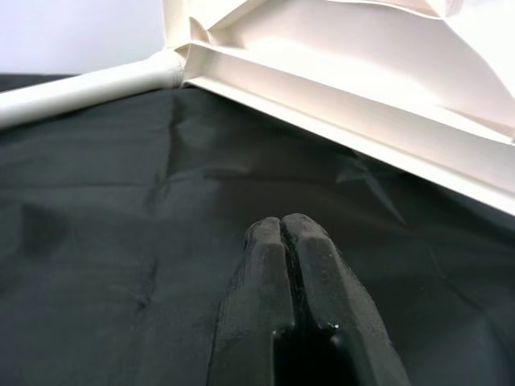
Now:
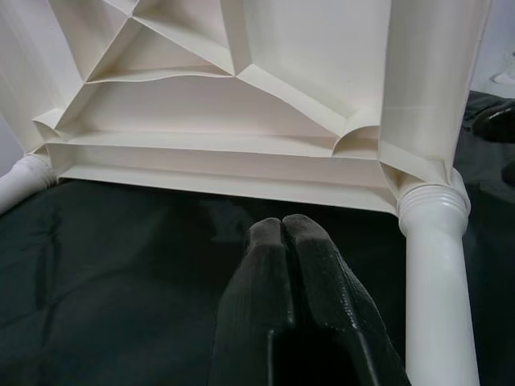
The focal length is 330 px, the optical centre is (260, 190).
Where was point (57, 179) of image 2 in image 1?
[182, 83]
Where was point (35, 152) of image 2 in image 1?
[176, 49]
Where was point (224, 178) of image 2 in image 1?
[357, 132]
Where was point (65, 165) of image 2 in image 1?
[195, 72]
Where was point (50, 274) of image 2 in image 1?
[167, 159]
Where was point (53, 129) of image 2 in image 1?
[206, 30]
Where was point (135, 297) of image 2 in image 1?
[246, 208]
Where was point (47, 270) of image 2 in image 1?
[164, 155]
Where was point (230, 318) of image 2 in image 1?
on the gripper
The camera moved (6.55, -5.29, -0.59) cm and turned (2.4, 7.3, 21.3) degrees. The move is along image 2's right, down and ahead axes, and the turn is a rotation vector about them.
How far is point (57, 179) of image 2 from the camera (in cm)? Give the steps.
Match in image 1: (182, 83)
Lens distortion: small
With the camera's turn undone = (182, 83) rotated by (-2.4, -7.3, -21.3) degrees = (105, 138)
Shift in x = 105 - 57 = 48 px
Pixels from centre = 105 - 260 = -155 px
Depth = (focal length * move right - pixels from centre * move ahead) / shift = (330 * 6.55 - (-155) * (-0.59)) / 48 = (2161.5 - 91.45) / 48 = 2070.05 / 48 = 43.1 cm
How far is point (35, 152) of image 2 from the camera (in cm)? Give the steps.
Match in image 1: (176, 49)
Lens distortion: small
With the camera's turn undone = (176, 49) rotated by (-2.4, -7.3, -21.3) degrees = (86, 107)
Shift in x = 86 - 35 = 51 px
Pixels from centre = 86 - 260 = -174 px
Depth = (focal length * move right - pixels from centre * move ahead) / shift = (330 * 6.55 - (-174) * (-0.59)) / 51 = (2161.5 - 102.66) / 51 = 2058.84 / 51 = 40.4 cm
